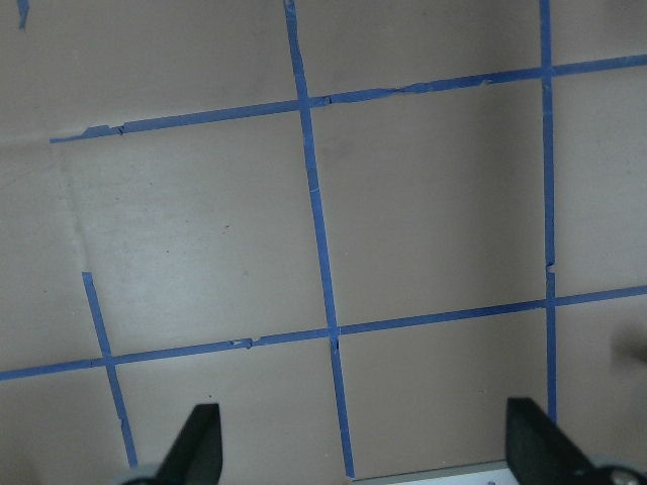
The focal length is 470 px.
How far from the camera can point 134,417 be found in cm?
52.6

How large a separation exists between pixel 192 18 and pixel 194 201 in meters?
0.171

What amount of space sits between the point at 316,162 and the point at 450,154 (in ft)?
0.437

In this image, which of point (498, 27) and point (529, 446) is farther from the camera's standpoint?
point (498, 27)

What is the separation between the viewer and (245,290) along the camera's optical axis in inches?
19.51

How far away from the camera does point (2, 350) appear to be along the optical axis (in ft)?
1.652

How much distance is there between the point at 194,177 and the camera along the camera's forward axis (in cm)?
46.7

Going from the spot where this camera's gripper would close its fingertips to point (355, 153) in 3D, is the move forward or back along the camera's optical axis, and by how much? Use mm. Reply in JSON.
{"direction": "forward", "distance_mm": 306}

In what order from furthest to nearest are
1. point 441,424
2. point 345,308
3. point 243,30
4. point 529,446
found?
point 441,424
point 345,308
point 243,30
point 529,446

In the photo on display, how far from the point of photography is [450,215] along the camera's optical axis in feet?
1.583

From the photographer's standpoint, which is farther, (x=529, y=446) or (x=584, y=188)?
(x=584, y=188)

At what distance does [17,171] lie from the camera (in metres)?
0.461

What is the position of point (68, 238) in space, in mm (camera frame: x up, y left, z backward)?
(4, 262, -478)

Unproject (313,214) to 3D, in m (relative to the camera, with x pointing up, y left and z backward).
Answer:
(0.028, 0.012, -0.479)

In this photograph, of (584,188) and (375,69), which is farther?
(584,188)

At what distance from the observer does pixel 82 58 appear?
1.442 feet

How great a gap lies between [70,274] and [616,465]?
658 mm

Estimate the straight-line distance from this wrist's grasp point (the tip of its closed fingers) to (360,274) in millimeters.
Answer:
336

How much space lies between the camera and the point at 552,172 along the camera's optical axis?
47.5cm

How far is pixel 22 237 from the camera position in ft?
1.564

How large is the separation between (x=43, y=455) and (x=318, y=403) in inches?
12.63

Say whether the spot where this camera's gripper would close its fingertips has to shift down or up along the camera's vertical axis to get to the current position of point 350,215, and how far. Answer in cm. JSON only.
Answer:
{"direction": "up", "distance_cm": 8.5}

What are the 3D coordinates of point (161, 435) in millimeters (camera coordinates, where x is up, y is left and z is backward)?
(-219, 186, -532)

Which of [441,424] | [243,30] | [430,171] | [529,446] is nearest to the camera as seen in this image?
[529,446]

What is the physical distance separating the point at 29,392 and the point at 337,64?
1.576ft

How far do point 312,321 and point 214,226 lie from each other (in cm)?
14.4

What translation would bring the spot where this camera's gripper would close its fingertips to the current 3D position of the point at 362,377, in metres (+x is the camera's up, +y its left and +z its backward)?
(-0.092, -0.029, -0.362)
